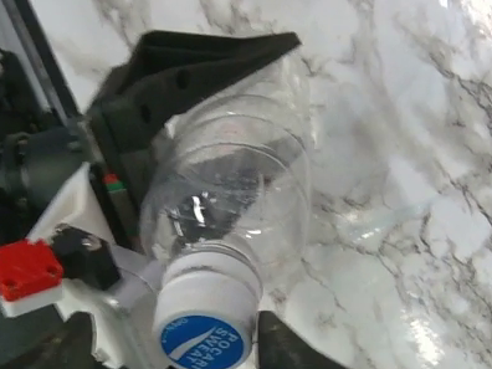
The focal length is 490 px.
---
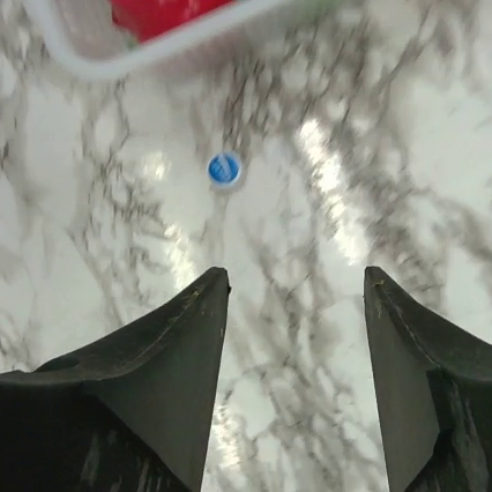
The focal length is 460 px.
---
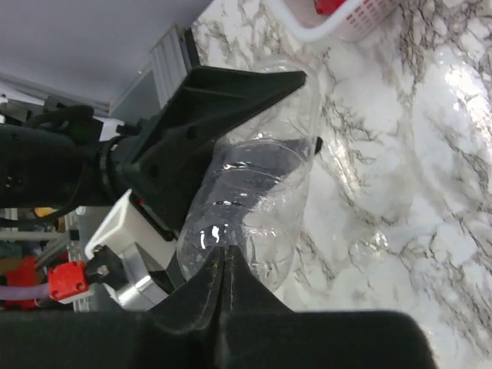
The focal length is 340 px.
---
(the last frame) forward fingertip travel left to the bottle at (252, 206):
1.4 inches
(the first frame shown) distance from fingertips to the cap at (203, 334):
0.7 inches
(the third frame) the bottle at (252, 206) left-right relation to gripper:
right
